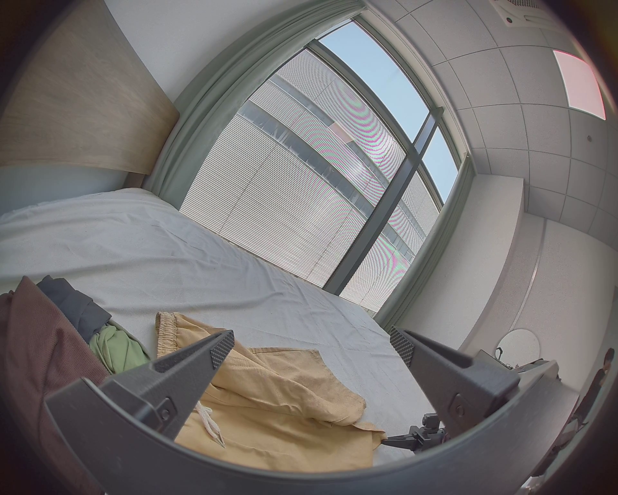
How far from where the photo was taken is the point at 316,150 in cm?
115.3

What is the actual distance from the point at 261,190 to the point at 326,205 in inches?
20.56

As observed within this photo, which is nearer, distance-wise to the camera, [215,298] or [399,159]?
[215,298]

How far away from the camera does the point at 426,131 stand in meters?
1.396

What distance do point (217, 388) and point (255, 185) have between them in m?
1.110

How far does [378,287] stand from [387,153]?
1.375 metres

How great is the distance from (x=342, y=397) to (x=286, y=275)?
2.704ft

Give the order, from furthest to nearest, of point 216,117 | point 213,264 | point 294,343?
point 216,117 > point 213,264 > point 294,343

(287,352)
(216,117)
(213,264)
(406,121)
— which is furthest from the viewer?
(406,121)

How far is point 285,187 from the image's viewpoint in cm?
115.0

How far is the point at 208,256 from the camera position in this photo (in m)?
0.619

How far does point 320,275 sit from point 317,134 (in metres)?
1.174

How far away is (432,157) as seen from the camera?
159.2cm

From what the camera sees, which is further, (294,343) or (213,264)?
(213,264)

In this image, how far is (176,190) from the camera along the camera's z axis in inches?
30.47

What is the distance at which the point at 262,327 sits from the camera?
44.9 centimetres

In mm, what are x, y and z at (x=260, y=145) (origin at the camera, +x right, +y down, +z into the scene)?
(-326, -686, 997)

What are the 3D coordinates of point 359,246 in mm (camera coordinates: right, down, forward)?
(460, -8, 1465)

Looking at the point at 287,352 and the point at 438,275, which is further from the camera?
the point at 438,275

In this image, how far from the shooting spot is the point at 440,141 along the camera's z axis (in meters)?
1.600

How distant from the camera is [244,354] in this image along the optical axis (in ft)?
0.914

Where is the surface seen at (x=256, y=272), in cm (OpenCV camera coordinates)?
(-26.2, 12.4, 81.9)

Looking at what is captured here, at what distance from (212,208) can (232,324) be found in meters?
0.875
